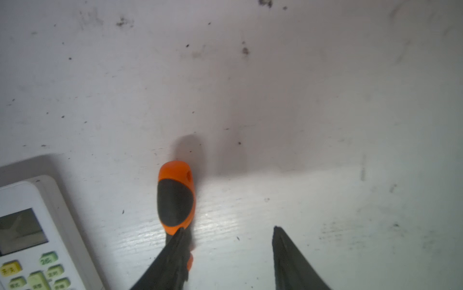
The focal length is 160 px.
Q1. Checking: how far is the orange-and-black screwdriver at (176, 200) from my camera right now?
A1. 10.4 cm

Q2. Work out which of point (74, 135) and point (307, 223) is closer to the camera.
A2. Point (74, 135)

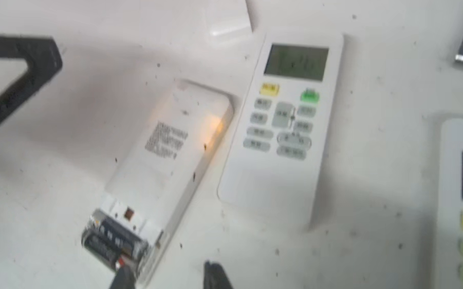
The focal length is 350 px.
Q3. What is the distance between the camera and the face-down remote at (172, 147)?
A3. 23.0 cm

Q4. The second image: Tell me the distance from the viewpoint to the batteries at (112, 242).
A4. 21.5 cm

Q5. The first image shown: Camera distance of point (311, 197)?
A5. 13.6 cm

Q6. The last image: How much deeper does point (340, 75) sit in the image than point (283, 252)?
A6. 4.0 cm

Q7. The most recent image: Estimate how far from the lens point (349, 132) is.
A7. 23.3 cm

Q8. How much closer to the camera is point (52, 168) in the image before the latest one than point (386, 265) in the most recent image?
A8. 8.3 cm

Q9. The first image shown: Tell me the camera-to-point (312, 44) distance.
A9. 11.9 cm

